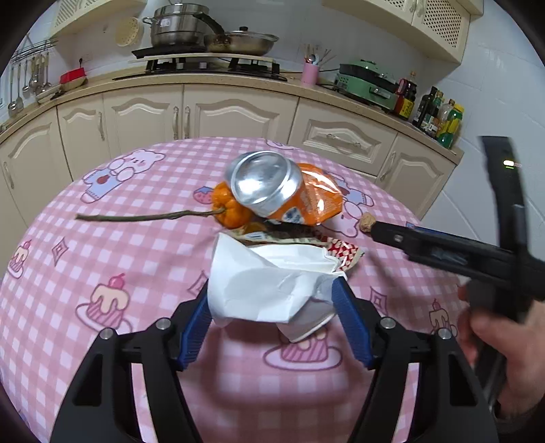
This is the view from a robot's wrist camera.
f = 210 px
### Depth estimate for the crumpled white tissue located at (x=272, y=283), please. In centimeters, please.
The camera is 10.2 centimeters from the crumpled white tissue located at (x=272, y=283).

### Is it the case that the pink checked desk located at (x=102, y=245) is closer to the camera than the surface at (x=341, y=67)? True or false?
True

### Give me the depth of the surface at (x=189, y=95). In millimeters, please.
Maybe 581 millimeters.

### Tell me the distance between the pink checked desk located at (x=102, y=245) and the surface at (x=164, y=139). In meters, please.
Roughly 0.715 meters.

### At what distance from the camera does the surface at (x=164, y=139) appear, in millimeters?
Maybe 689 millimeters.

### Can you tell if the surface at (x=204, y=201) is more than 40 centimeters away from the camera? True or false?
False

